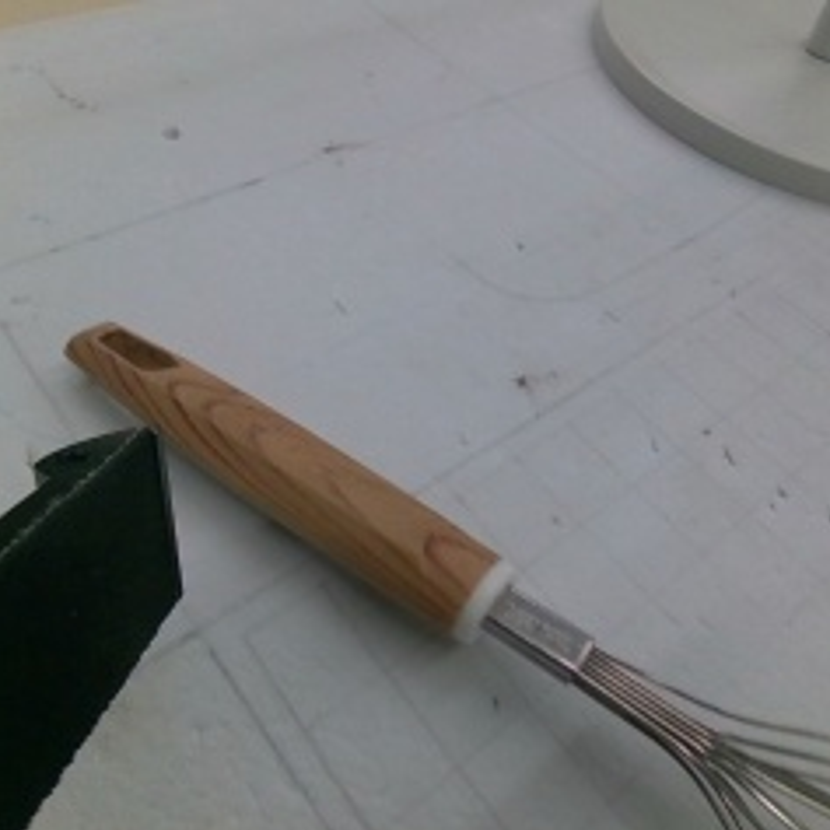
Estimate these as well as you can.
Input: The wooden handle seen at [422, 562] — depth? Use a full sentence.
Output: In this image, the depth of the wooden handle seen at [422, 562] is roughly 5.9 inches.
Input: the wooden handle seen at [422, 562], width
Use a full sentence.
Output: The real width of the wooden handle seen at [422, 562] is roughly 0.8 inches.
